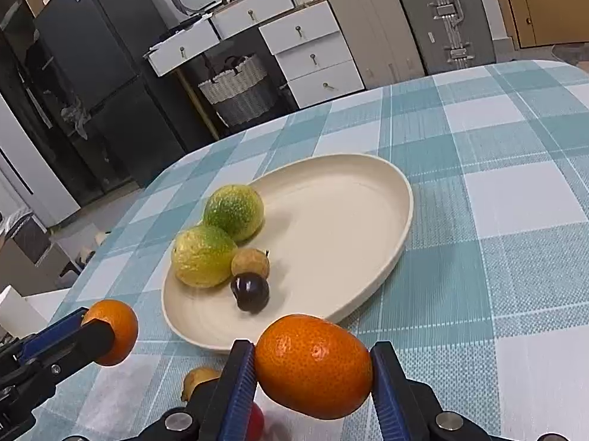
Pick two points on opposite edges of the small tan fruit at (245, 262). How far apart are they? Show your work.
Physical size ≈ 2.7 cm
Endpoints: (232, 261), (268, 264)
Apparent size = sqrt((268 - 232)^2 + (264 - 261)^2) = 36 px
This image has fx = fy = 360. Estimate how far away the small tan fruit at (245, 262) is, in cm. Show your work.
Depth = focal length * physical size / apparent size = 360 * 2.7 / 36 = 27.0 cm
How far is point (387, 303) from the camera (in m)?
0.21
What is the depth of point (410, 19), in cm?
132.5
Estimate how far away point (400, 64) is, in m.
1.51
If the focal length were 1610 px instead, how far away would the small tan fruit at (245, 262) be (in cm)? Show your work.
Depth = focal length * physical size / apparent size = 1610 * 2.7 / 36 = 120.8 cm
